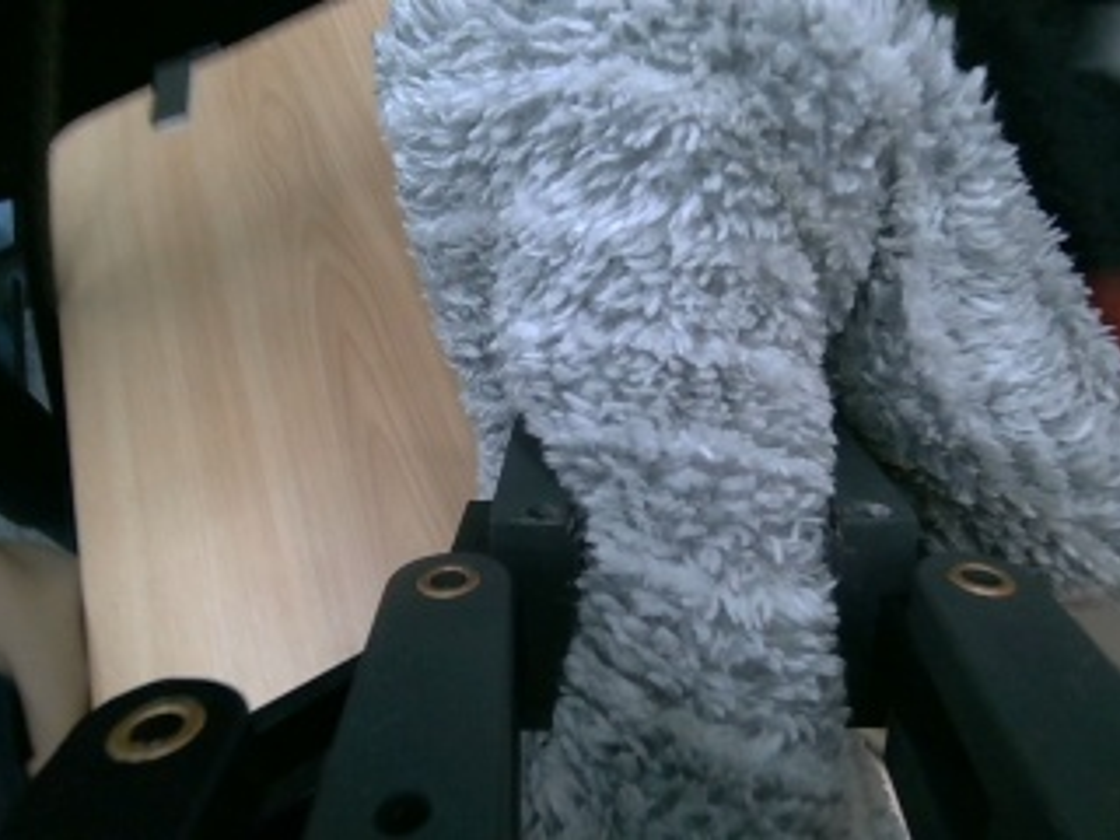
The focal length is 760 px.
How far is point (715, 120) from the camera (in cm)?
7.3
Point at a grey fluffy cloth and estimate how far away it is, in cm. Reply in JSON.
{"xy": [736, 239], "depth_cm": 7.5}
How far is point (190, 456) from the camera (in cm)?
30.6
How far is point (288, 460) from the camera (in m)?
0.296
